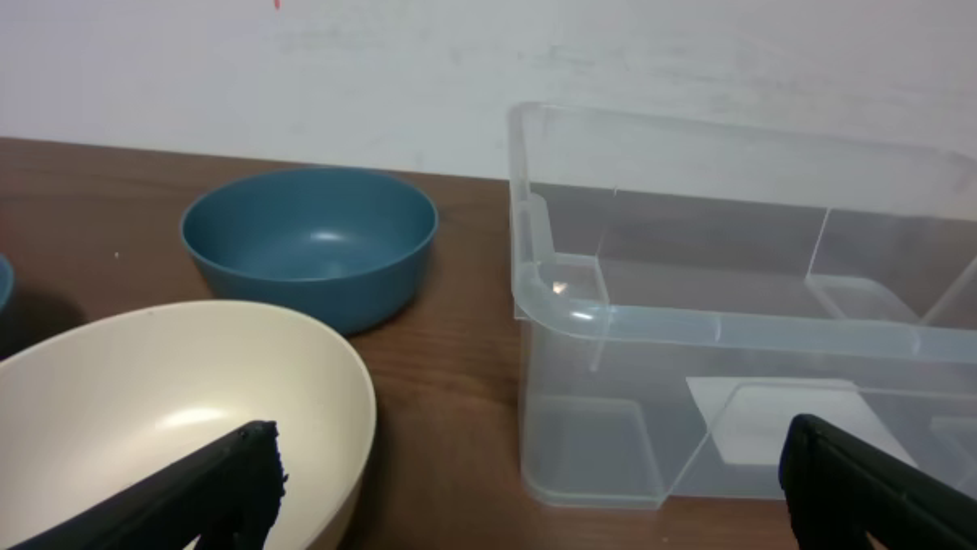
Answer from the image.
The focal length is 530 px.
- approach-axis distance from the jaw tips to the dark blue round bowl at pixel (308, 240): 12.7 in.
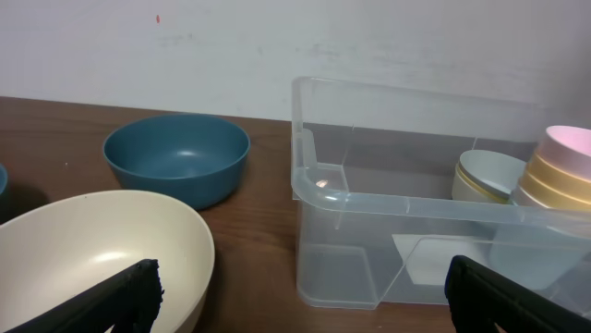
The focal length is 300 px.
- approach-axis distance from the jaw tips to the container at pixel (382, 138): 14.1 in.
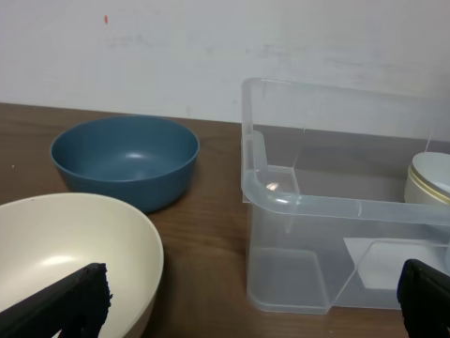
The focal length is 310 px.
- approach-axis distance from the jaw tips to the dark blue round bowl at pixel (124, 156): 12.8 in.
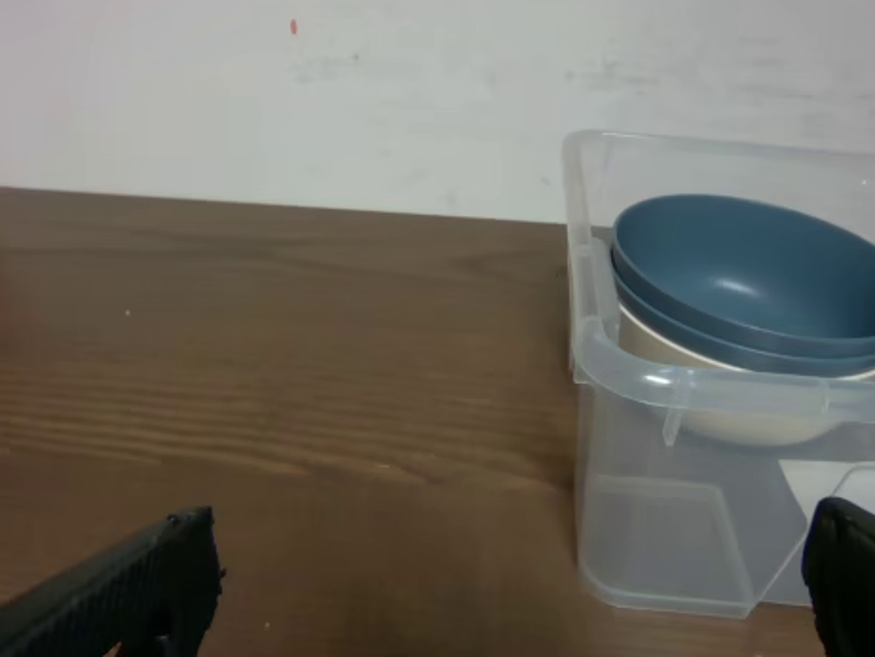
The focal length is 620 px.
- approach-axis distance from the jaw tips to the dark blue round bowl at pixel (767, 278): 11.9 in.
